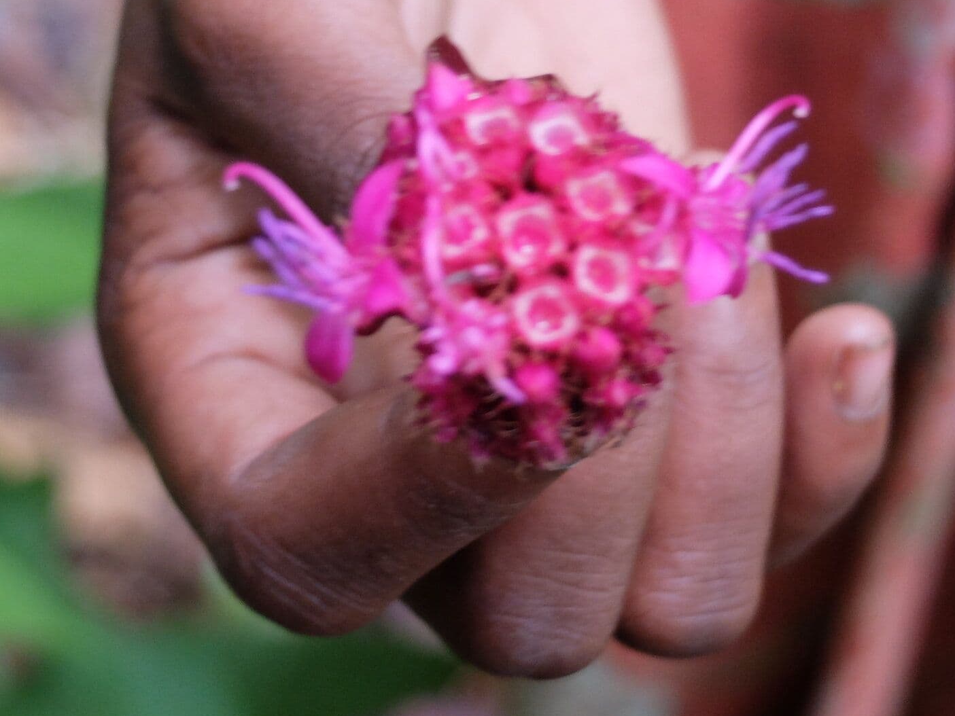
From the viewpoint of this photo, the flower cluster at x=528, y=258 is 26.0 cm away.
Of point x=296, y=585 and the green leaf at x=202, y=700, the one in front from the camera's view is point x=296, y=585.
In camera coordinates, point x=387, y=676 has a depth of 43.6 cm.
